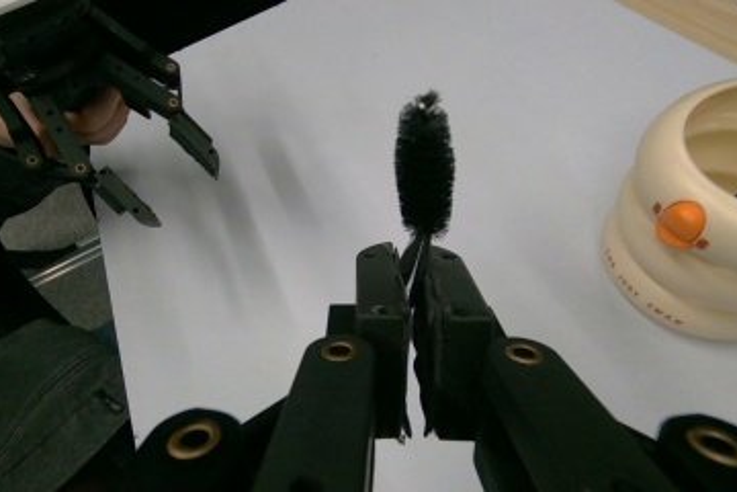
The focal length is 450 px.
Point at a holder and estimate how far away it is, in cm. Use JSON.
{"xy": [713, 247], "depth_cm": 17.9}
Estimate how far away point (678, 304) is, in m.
0.220
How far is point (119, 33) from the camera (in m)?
0.258
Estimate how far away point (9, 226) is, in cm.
137.5
